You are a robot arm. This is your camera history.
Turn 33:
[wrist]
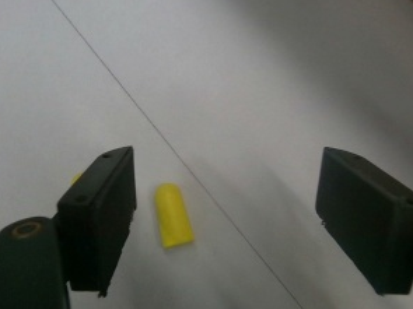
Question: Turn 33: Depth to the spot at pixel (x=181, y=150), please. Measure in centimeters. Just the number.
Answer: 13.3

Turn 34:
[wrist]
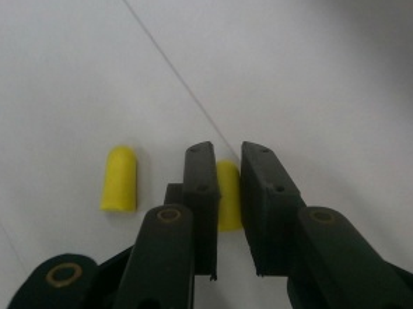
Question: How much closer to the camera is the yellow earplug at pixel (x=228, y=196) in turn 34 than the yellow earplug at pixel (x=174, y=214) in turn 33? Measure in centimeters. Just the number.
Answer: 2.4

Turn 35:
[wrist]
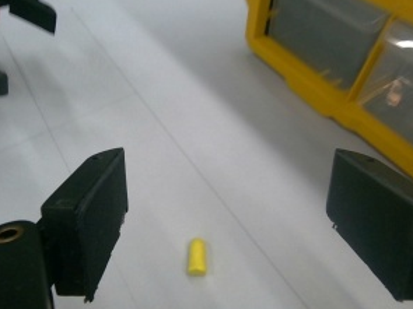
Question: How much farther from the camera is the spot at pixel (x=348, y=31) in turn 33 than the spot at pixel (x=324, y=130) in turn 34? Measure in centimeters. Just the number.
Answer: 2.9

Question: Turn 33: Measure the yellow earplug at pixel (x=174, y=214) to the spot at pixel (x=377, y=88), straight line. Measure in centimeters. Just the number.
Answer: 11.0

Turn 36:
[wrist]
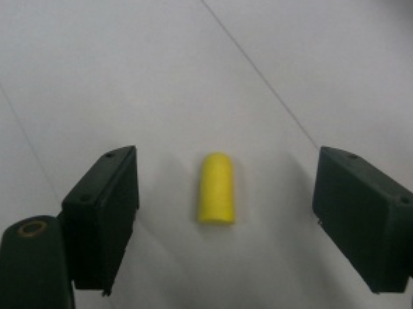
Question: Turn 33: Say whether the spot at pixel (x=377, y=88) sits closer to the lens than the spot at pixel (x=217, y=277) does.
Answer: nope

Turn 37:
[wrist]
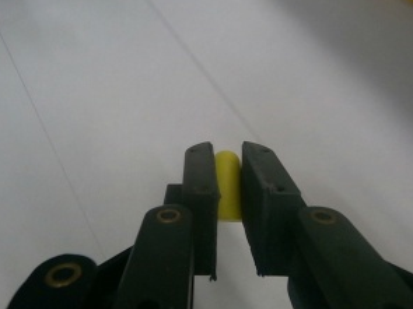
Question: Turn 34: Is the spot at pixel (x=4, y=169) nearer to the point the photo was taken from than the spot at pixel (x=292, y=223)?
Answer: nope

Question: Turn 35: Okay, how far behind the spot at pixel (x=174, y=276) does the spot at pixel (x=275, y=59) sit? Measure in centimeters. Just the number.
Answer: 10.4

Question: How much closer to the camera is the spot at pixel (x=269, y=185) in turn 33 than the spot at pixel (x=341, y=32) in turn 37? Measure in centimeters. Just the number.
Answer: 5.3

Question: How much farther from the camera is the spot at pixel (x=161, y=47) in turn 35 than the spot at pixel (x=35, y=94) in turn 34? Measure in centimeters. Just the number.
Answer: 22.9

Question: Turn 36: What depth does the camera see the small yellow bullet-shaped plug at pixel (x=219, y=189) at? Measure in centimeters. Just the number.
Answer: 10.1

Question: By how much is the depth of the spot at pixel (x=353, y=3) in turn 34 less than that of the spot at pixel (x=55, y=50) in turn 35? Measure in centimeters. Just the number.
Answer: 21.9

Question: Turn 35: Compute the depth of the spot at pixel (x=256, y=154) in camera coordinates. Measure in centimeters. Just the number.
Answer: 27.1

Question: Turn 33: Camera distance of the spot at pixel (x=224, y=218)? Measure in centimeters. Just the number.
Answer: 12.7

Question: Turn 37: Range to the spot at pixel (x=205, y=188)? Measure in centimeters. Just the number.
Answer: 7.8

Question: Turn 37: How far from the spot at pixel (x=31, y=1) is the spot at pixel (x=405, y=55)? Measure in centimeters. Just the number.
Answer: 23.7

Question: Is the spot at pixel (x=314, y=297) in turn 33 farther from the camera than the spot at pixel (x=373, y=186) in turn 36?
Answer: yep

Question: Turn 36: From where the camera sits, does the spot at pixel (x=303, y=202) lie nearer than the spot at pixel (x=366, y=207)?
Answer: nope

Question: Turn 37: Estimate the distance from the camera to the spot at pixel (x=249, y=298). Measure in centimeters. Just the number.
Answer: 12.8

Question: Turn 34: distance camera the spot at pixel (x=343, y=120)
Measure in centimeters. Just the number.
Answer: 12.1

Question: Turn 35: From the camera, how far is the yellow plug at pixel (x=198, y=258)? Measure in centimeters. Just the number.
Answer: 20.6

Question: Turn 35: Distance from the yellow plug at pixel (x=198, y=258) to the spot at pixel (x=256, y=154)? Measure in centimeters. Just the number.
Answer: 10.8

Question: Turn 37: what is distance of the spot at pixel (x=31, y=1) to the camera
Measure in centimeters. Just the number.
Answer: 20.0

